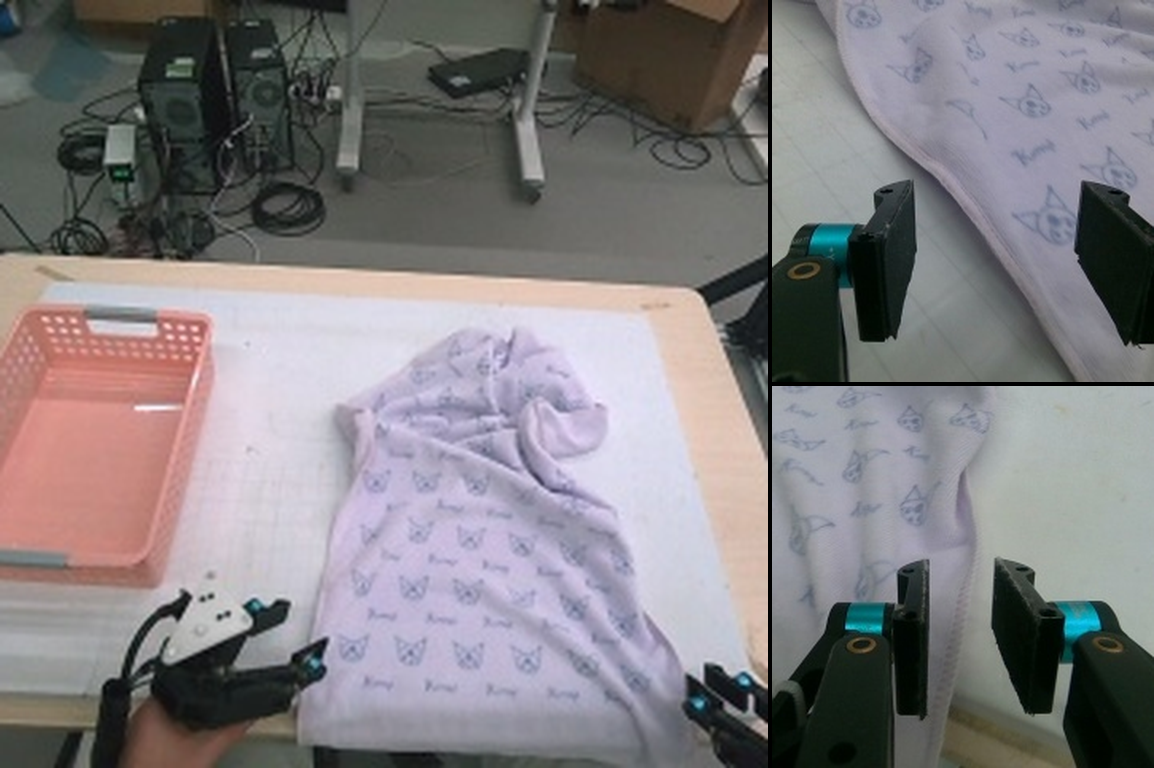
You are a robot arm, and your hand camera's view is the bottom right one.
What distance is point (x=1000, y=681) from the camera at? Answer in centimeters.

roughly 12.8 centimeters

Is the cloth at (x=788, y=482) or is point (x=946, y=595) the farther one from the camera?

the cloth at (x=788, y=482)

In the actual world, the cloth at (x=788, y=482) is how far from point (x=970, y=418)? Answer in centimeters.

roughly 10.7 centimeters

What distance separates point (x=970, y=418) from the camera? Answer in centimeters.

roughly 19.8 centimeters

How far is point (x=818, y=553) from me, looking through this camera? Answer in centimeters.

roughly 14.3 centimeters

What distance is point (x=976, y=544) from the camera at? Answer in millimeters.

roughly 149 millimeters

